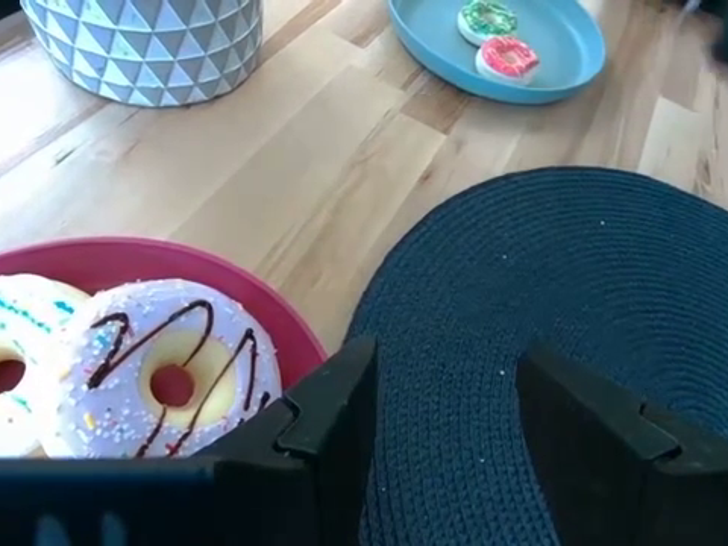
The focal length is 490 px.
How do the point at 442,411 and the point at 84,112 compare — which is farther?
the point at 84,112

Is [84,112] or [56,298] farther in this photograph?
[84,112]

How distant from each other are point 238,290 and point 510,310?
0.466 feet

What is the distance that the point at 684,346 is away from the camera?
267 millimetres

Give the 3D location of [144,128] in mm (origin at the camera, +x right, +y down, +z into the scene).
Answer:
(-127, -84, 299)

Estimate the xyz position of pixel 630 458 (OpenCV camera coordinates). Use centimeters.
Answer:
(3.4, 2.4, 6.0)

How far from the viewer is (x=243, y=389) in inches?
7.60

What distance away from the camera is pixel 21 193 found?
0.264 metres

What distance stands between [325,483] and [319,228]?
22.5 cm

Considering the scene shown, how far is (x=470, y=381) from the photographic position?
0.239 m

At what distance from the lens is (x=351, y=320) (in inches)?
9.78

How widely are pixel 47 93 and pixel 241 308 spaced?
19.8cm

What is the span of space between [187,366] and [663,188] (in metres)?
0.334

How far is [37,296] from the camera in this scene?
20.1 centimetres

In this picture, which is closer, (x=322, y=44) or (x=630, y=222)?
(x=630, y=222)

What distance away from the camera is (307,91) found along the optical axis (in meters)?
0.338

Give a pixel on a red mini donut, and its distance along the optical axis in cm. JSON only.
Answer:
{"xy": [507, 59], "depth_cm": 36.5}

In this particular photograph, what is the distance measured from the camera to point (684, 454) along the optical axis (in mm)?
56
